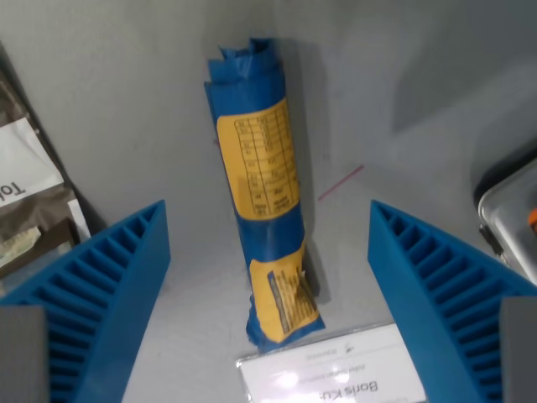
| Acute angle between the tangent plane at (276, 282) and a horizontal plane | 3° |
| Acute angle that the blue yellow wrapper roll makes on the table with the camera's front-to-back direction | 9° |
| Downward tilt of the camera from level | 68° |
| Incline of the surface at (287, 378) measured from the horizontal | 1° |
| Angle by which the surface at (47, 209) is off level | 13° |
